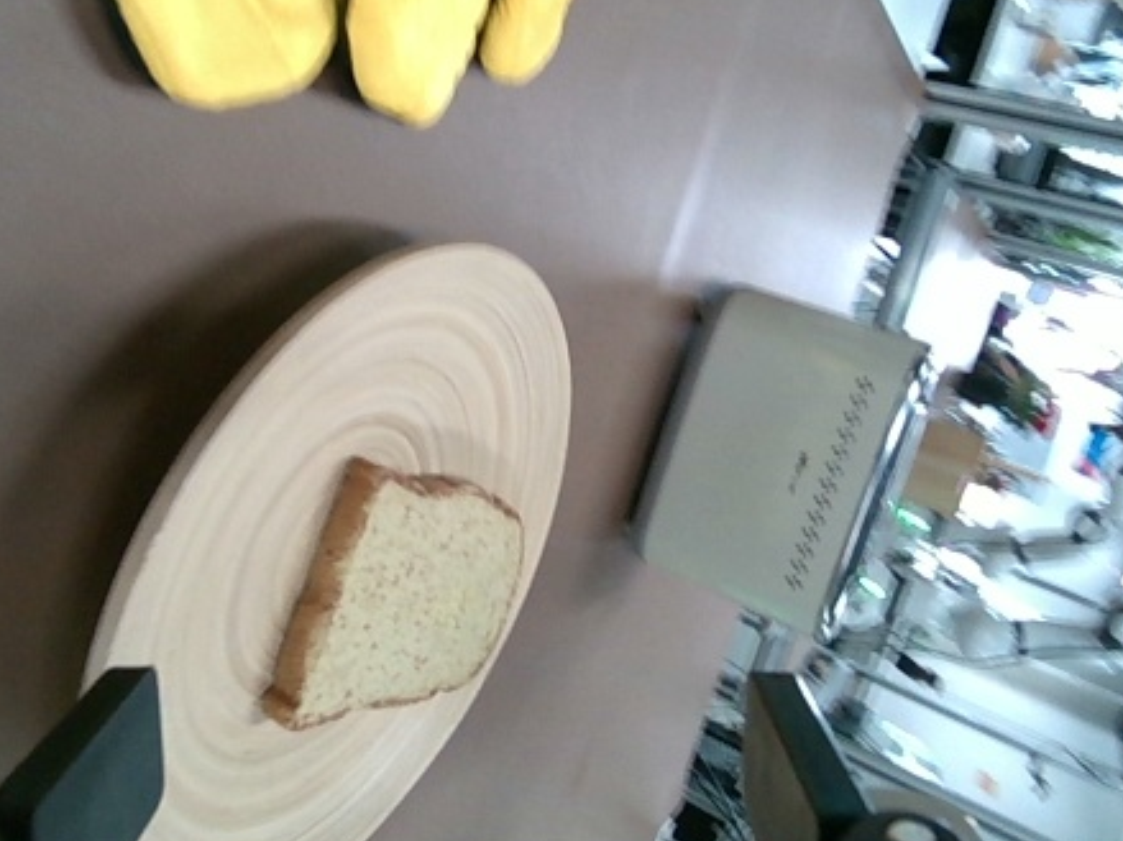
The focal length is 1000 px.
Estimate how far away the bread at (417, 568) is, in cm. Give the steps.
Physical size ≈ 11.1 cm
Endpoints: (366, 707), (450, 479)
Size in the image = sqrt((450 - 366)^2 + (707 - 479)^2) = 243 px
Depth = focal length * physical size / size in the image = 1000 * 11.1 / 243 = 45.7 cm
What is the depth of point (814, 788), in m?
0.116
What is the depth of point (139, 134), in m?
0.288
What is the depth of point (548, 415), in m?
0.535
